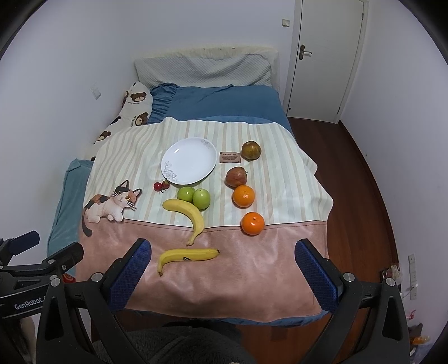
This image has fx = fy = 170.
I need the width of the green apple located at (201, 197).
1. 4.9 centimeters
2. 9.2 centimeters
1. 4.9 centimeters
For the white plate, is its width over 30 centimeters?
1. No
2. Yes
1. No
What's the z-distance of the white plate from the camera?
1. 100.1 centimeters
2. 170.8 centimeters
3. 58.6 centimeters
3. 58.6 centimeters
Tell me the distance between the white plate located at (189, 161) and the green apple located at (201, 197).
1. 17.8 centimeters
2. 38.3 centimeters
1. 17.8 centimeters
Which has the lower depth value, the brown label or the striped cloth?
1. the brown label
2. the striped cloth
2. the striped cloth
